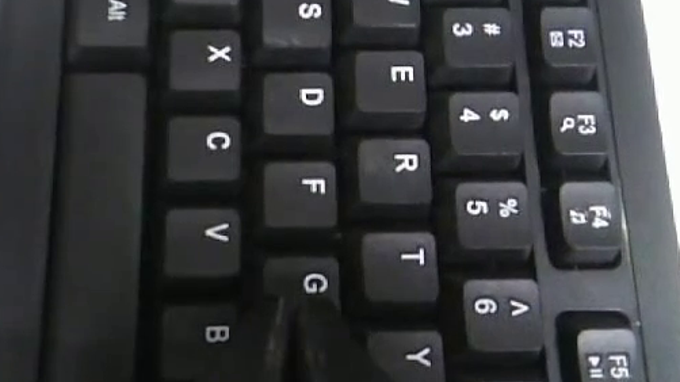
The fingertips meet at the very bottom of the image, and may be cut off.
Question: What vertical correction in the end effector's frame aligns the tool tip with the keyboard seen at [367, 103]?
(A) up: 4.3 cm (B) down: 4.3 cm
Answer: A

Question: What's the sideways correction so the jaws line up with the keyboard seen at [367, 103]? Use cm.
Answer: Right: 1.6 cm.

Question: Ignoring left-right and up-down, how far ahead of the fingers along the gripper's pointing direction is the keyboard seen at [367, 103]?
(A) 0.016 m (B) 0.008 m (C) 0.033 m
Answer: C

